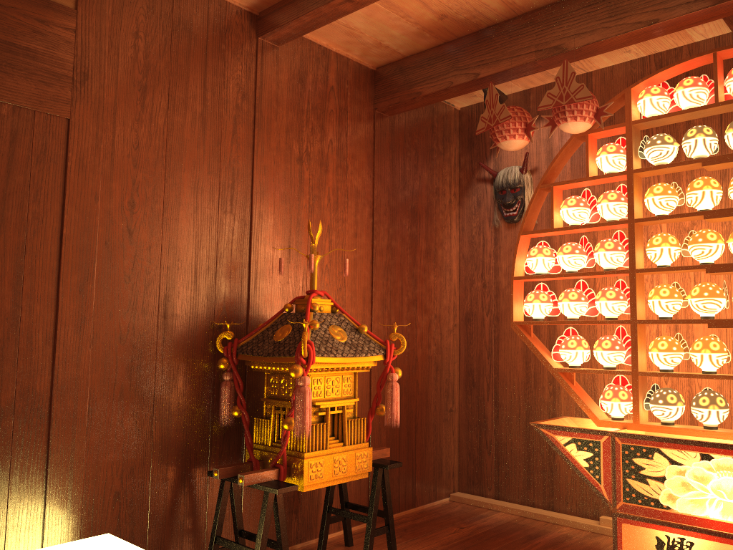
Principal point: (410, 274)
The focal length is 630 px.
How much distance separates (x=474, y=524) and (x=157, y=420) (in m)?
1.79

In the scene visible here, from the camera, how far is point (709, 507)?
2.36m

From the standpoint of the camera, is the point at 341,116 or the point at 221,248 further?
the point at 341,116

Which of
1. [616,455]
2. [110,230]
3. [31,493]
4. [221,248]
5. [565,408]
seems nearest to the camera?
[31,493]

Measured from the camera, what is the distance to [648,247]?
107 inches

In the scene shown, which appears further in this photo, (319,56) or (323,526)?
(319,56)

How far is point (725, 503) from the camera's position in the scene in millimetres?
2330

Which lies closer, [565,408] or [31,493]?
[31,493]

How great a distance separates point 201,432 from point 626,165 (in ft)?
7.13

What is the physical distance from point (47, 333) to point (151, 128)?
90 cm

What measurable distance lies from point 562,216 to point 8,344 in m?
2.31

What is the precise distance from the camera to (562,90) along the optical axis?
2.71 meters

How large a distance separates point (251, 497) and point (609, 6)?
2655 millimetres

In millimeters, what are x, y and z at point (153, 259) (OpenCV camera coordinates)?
(-1037, -62, 2551)

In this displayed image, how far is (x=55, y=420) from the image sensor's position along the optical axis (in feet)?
7.32

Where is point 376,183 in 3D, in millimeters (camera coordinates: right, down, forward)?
(-195, -514, 3565)

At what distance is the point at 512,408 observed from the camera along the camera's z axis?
3799 millimetres

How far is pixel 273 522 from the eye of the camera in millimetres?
2921

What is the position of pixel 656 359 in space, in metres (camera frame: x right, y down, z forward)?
(1.03, 0.35, 2.65)

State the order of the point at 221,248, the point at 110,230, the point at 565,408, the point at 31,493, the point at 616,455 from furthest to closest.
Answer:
the point at 565,408, the point at 221,248, the point at 616,455, the point at 110,230, the point at 31,493

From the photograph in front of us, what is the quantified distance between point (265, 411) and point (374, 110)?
181 cm

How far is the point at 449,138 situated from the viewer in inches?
163

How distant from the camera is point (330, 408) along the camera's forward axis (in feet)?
8.64
